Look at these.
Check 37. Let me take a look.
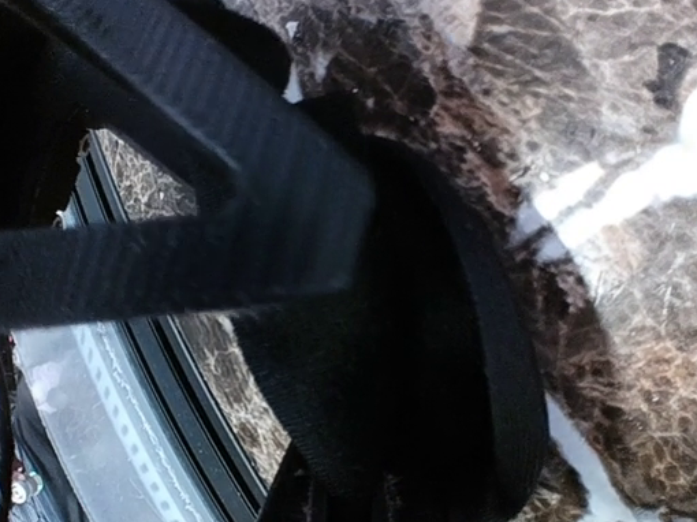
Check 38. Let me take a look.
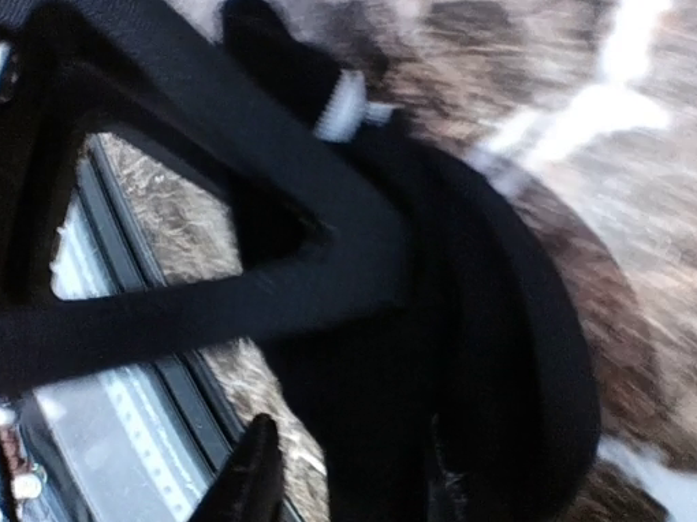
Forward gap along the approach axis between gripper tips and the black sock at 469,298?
9 millimetres
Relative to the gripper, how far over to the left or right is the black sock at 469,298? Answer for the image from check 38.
right 19 millimetres
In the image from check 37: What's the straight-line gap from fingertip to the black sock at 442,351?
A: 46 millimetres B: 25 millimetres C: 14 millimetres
B
